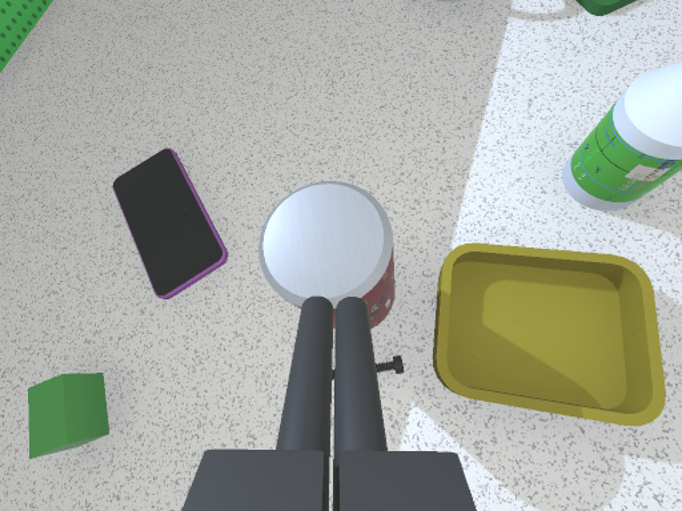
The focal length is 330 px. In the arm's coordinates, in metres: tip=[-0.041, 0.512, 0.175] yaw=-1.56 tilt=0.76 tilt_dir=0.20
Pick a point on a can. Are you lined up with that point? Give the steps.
Can: pixel (331, 248)
Where the gripper would land if lowered vertically: (369, 347)
Error right in the image ≈ -0.008 m
Error up in the image ≈ 0.038 m
Image right, in the arm's axes = (cos(yaw), sin(yaw)) = (cos(-1.56), sin(-1.56)) = (0.011, -1.000)
Image up, in the arm's axes = (-sin(yaw), cos(yaw)) = (1.000, 0.011)
Move = error right × image right + error up × image up = -0.008 × (0.011, -1.000) + 0.038 × (1.000, 0.011) = (0.038, 0.008) m
Goal = tip + move = (-0.041, 0.512) + (0.038, 0.008) = (-0.003, 0.520) m
Length of the move = √(0.038² + 0.008²) = 0.039 m
Lined up (within 0.02 m)? 0.039 ≥ 0.02, so no
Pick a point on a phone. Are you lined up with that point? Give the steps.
Phone: pixel (168, 224)
Where the gripper would land if lowered vertically: (369, 347)
Error right in the image ≈ -0.186 m
Error up in the image ≈ 0.110 m
Image right, in the arm's axes = (cos(yaw), sin(yaw)) = (cos(-1.56), sin(-1.56)) = (0.011, -1.000)
Image up, in the arm's axes = (-sin(yaw), cos(yaw)) = (1.000, 0.011)
Move = error right × image right + error up × image up = -0.186 × (0.011, -1.000) + 0.110 × (1.000, 0.011) = (0.108, 0.187) m
Goal = tip + move = (-0.041, 0.512) + (0.108, 0.187) = (0.067, 0.699) m
Length of the move = √(0.108² + 0.187²) = 0.216 m
Lined up (within 0.02 m)? 0.216 ≥ 0.02, so no
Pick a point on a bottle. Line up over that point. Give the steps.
Bottle: pixel (630, 144)
Where the gripper would land if lowered vertically: (369, 347)
Error right in the image ≈ 0.164 m
Error up in the image ≈ 0.115 m
Image right, in the arm's axes = (cos(yaw), sin(yaw)) = (cos(-1.56), sin(-1.56)) = (0.011, -1.000)
Image up, in the arm's axes = (-sin(yaw), cos(yaw)) = (1.000, 0.011)
Move = error right × image right + error up × image up = 0.164 × (0.011, -1.000) + 0.115 × (1.000, 0.011) = (0.117, -0.163) m
Goal = tip + move = (-0.041, 0.512) + (0.117, -0.163) = (0.076, 0.349) m
Length of the move = √(0.117² + (-0.163)²) = 0.201 m
Lined up already (within 0.02 m)? 0.201 ≥ 0.02, so no
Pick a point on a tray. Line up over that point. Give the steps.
Tray: pixel (549, 333)
Where the gripper would land if lowered vertically: (369, 347)
Error right in the image ≈ 0.127 m
Error up in the image ≈ 0.010 m
Image right, in the arm's axes = (cos(yaw), sin(yaw)) = (cos(-1.56), sin(-1.56)) = (0.011, -1.000)
Image up, in the arm's axes = (-sin(yaw), cos(yaw)) = (1.000, 0.011)
Move = error right × image right + error up × image up = 0.127 × (0.011, -1.000) + 0.010 × (1.000, 0.011) = (0.011, -0.127) m
Goal = tip + move = (-0.041, 0.512) + (0.011, -0.127) = (-0.030, 0.385) m
Length of the move = √(0.011² + (-0.127)²) = 0.127 m
Lined up already (within 0.02 m)? 0.127 ≥ 0.02, so no
